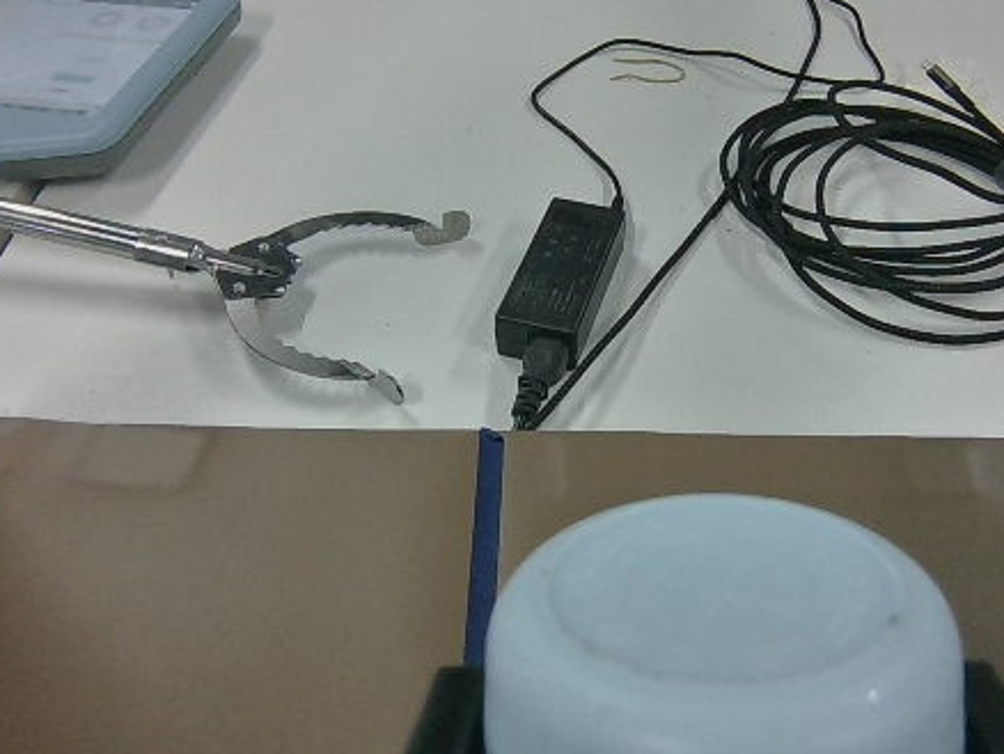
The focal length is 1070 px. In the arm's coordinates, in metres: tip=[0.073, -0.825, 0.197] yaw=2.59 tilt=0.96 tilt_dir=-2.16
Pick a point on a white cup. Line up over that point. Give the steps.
White cup: at (727, 674)
Spot straight below the gripper: (711, 716)
Error right in the image: about -0.004 m
Error up in the image: about -0.021 m (measured parallel to the ground, though from here the point appears above the landing spot)
Image right, in the arm's axes = (cos(yaw), sin(yaw)) = (cos(2.59), sin(2.59)) = (-0.852, 0.524)
Image up, in the arm's axes = (-sin(yaw), cos(yaw)) = (-0.524, -0.852)
Move = error right * image right + error up * image up = -0.004 * (-0.852, 0.524) + (-0.021) * (-0.524, -0.852) = (0.014, 0.016) m
Goal = tip + move = (0.073, -0.825) + (0.014, 0.016) = (0.087, -0.809) m
Length of the move = sqrt(0.014^2 + 0.016^2) = 0.021 m
Lined up before moving (within 0.02 m)? 0.021 >= 0.02, so no
